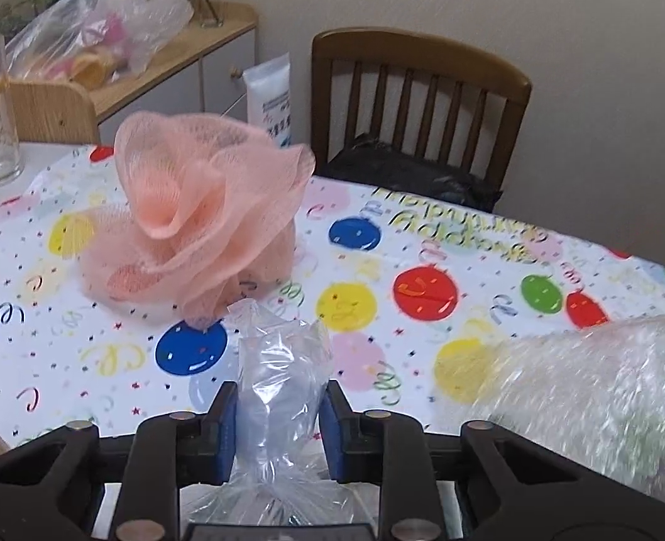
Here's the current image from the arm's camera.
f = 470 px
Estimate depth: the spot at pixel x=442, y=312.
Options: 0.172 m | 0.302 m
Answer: 0.302 m
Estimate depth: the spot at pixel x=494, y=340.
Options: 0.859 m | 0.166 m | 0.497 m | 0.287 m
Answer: 0.287 m
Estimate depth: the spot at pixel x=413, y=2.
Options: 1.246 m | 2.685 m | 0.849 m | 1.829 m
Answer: 0.849 m
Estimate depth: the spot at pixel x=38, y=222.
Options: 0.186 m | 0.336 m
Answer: 0.336 m
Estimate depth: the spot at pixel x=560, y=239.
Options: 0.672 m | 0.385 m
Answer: 0.385 m
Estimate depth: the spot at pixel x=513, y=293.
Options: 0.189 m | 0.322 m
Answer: 0.322 m
